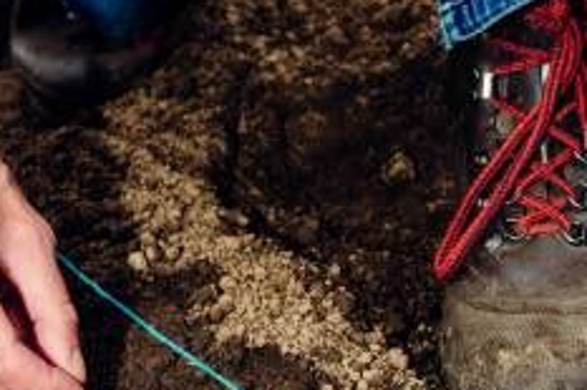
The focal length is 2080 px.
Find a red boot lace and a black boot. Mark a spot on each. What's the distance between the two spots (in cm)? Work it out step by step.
Red boot lace: at (552, 127), depth ≈ 91.4 cm
Black boot: at (71, 49), depth ≈ 112.2 cm
Offset across the image ≈ 23.3 cm
Depth offset = 112.2 − 91.4 = 20.8 cm
Distance = √(offset across the image² + depth offset²) = √(23.3² + 20.8²) = 31.2 cm
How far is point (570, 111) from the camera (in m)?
0.912
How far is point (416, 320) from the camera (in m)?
0.981
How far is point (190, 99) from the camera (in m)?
1.128
